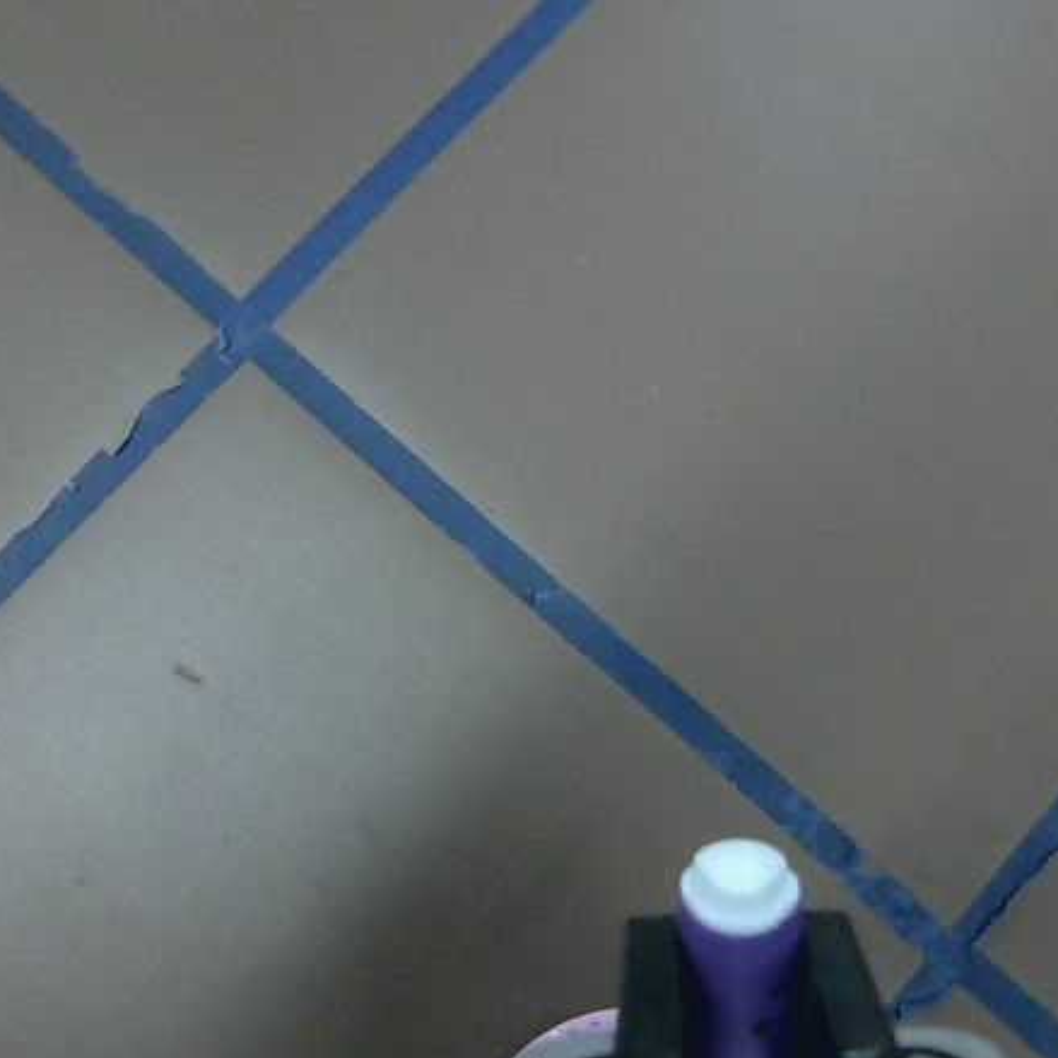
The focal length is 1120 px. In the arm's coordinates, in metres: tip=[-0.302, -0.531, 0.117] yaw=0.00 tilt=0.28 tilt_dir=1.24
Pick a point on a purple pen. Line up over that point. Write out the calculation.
Purple pen: at (743, 926)
Going straight down, the gripper lands at: (736, 983)
Offset right in the image ≈ -0.001 m
Offset up in the image ≈ 0.010 m
Image right, in the arm's axes = (cos(yaw), sin(yaw)) = (cos(0.00), sin(0.00)) = (1.000, 0.000)
Image up, in the arm's axes = (-sin(yaw), cos(yaw)) = (0.000, 1.000)
Move = offset right * image right + offset up * image up = -0.001 * (1.000, 0.000) + 0.010 * (0.000, 1.000) = (-0.001, 0.010) m
Target = tip + move = (-0.302, -0.531) + (-0.001, 0.010) = (-0.303, -0.521) m
Distance to move = sqrt((-0.001)^2 + 0.010^2) = 0.010 m
Lined up to begin with (within 0.02 m)? 0.010 < 0.02, so yes
